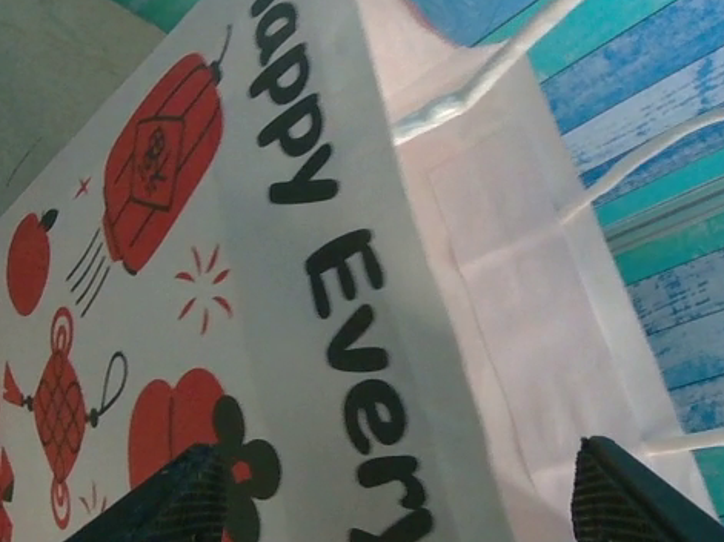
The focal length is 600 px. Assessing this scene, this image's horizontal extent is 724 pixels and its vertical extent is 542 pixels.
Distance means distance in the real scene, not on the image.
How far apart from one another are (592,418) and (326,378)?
11.6cm

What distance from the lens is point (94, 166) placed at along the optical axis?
179 millimetres

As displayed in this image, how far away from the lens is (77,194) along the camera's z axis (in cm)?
18.6

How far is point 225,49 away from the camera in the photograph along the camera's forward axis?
0.141m

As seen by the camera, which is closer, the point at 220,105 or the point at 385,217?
the point at 385,217

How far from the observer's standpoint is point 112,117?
6.83 inches

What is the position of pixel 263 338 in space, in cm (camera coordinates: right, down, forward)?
(-2.0, 1.4, 12.7)

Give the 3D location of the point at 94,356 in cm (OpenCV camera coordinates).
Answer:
(-7.6, 2.4, 17.5)

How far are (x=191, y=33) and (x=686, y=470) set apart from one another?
0.187 metres

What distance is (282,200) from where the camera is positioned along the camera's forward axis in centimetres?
12.5

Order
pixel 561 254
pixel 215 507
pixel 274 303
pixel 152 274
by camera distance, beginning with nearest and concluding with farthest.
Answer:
pixel 215 507 → pixel 274 303 → pixel 152 274 → pixel 561 254

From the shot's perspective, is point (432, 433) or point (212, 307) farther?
point (212, 307)

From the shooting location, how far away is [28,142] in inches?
13.81

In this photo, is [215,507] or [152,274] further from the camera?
[152,274]

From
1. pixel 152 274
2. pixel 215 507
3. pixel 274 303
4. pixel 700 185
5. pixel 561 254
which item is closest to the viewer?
pixel 215 507

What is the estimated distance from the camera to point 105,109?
0.582ft

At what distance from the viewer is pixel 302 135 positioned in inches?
4.83

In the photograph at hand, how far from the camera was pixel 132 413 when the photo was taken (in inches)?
6.31

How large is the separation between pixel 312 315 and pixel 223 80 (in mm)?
61

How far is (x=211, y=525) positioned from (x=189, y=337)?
2.35 inches

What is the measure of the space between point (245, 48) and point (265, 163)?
0.094 feet

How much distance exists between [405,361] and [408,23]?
3.73 inches

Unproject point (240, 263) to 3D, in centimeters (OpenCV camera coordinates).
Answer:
(-2.6, -0.2, 13.3)
